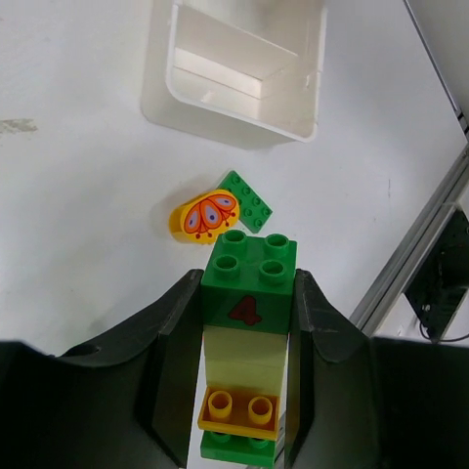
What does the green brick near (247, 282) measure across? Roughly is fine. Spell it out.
three centimetres
